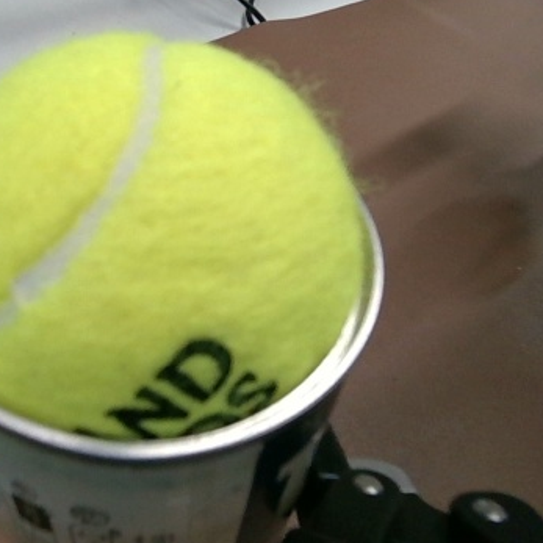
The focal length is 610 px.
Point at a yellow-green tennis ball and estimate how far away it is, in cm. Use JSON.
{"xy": [135, 233], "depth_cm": 7.4}
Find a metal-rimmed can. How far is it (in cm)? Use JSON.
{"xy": [194, 507], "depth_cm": 8.8}
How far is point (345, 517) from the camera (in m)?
0.102
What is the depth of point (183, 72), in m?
0.081
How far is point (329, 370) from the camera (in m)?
0.083
